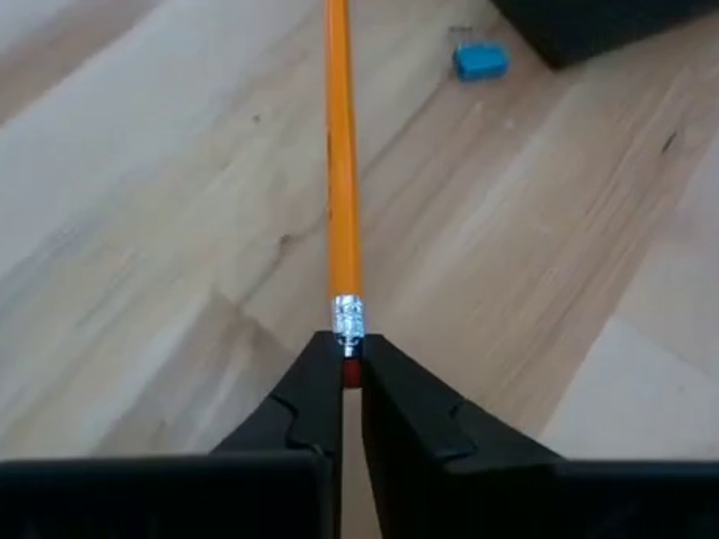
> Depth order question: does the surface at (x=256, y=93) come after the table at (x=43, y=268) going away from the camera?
yes
